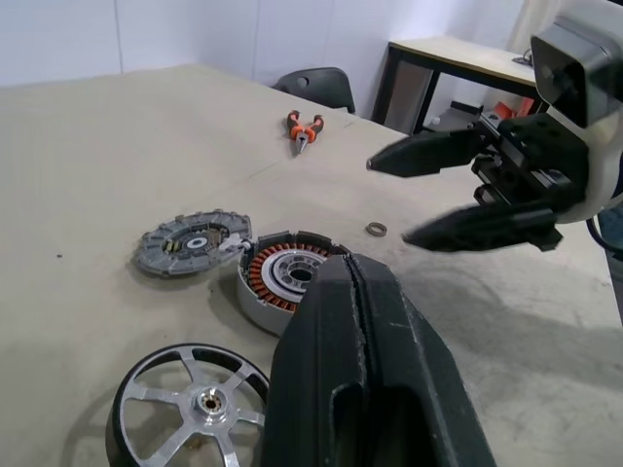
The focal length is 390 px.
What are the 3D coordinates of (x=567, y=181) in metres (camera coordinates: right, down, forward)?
(0.137, -0.031, 0.204)

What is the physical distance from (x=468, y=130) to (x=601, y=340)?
0.611 ft

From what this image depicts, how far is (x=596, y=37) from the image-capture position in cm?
16.7

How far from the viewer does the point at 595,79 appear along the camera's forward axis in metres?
0.17

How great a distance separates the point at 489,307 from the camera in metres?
0.29

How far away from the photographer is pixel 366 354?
0.203 ft

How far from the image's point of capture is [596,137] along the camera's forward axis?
19.7cm

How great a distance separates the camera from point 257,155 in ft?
1.46

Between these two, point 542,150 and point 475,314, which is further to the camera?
point 475,314

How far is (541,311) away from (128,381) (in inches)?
11.35

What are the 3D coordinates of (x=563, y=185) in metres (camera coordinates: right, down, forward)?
(0.134, -0.028, 0.202)

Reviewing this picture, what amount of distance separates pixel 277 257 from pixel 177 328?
0.08 meters

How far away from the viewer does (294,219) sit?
34.4 centimetres

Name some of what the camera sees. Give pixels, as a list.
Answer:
- small ring-shaped washer (376, 230)

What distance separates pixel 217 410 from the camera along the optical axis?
0.560ft

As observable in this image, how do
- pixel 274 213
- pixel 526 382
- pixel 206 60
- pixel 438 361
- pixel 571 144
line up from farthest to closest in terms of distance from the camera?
pixel 206 60 → pixel 274 213 → pixel 526 382 → pixel 571 144 → pixel 438 361

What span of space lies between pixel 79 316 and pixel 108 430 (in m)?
0.09

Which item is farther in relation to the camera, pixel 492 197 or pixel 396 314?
pixel 492 197
